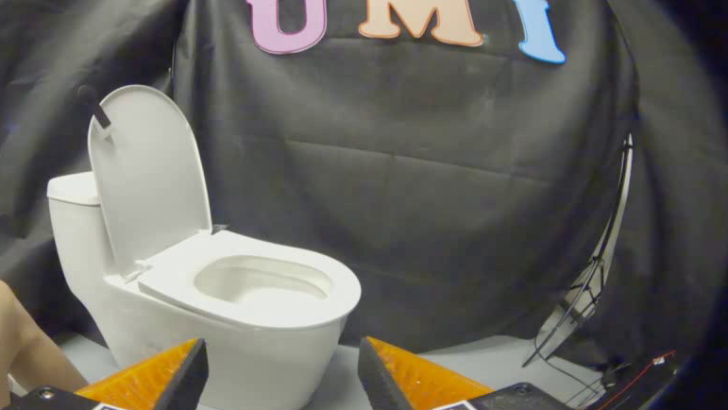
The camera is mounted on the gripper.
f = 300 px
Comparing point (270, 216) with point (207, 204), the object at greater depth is point (270, 216).
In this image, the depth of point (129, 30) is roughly 47.7 centimeters.
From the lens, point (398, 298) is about 75.7 centimeters away.
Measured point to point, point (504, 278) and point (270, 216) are 65.4 centimeters apart.
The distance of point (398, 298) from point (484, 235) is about 28.4 centimeters.
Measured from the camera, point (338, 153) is 71.0 centimeters away.
